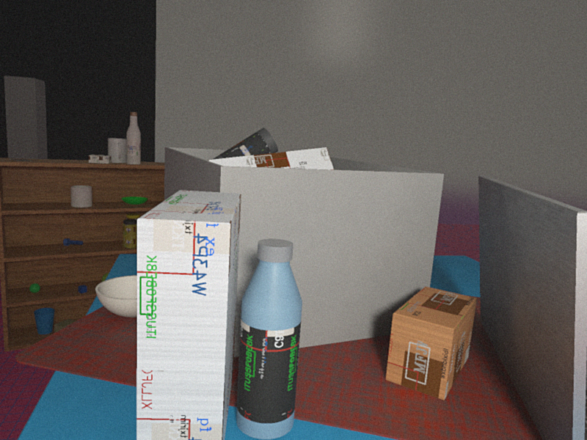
- sensor-to-pixel 371,356 distance: 55.3 centimetres
- the bottle at 269,345 z distance from camera: 37.4 centimetres
- depth at the box at 186,315: 32.2 centimetres
- the box at 186,315 → the bottle at 269,345 length: 8.4 centimetres
- depth reading for pixel 397,241: 59.0 centimetres
- distance between pixel 371,356 and pixel 243,272: 18.9 centimetres
